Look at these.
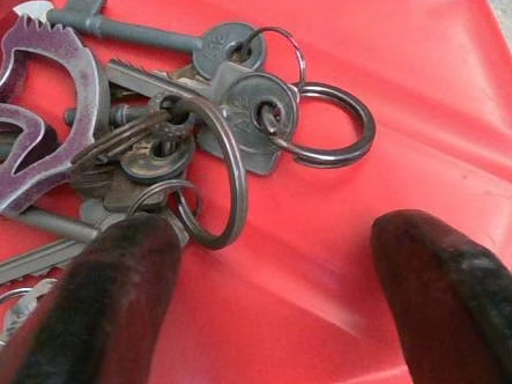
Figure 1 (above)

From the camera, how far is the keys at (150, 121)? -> 10 cm
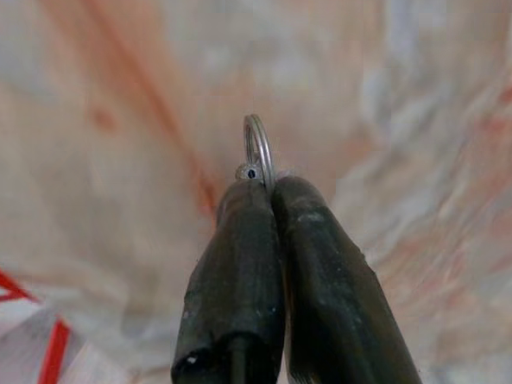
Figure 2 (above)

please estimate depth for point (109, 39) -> 13 cm
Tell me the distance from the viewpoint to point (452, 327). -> 39 cm
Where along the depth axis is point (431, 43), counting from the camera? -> 15 cm
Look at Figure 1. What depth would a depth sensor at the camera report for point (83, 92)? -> 11 cm
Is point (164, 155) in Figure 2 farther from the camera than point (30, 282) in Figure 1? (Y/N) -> Y
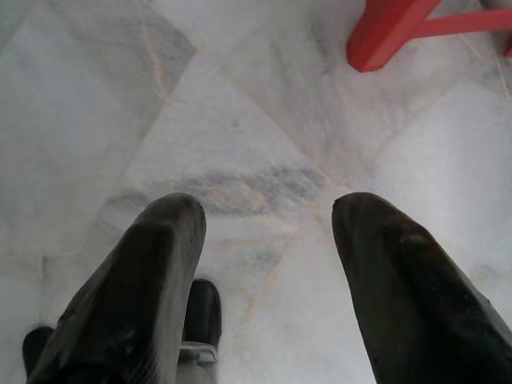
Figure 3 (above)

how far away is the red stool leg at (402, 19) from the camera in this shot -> 55 cm
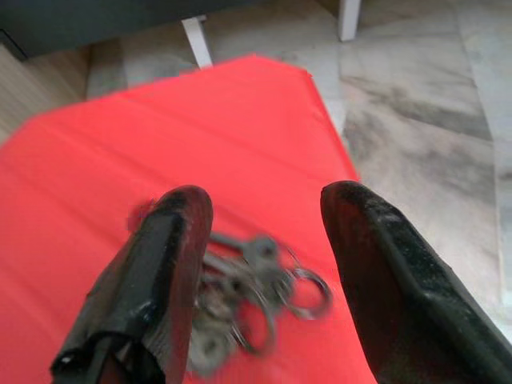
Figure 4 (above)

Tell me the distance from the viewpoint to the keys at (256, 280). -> 16 cm
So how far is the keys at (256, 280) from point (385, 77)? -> 81 cm
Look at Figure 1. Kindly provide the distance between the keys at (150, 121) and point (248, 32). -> 3 cm
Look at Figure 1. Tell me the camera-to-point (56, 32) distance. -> 12 cm
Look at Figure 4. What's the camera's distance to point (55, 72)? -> 83 cm
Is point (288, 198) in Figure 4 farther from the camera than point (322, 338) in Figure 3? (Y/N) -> N
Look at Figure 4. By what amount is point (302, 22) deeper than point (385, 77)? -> 15 cm
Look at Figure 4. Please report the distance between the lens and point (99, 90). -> 96 cm
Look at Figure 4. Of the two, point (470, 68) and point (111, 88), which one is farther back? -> point (111, 88)
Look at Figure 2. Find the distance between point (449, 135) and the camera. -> 19 cm
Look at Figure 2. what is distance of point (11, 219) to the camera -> 19 cm
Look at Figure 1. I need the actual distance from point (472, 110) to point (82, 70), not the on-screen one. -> 9 cm
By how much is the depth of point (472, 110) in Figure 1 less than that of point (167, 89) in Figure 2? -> 4 cm
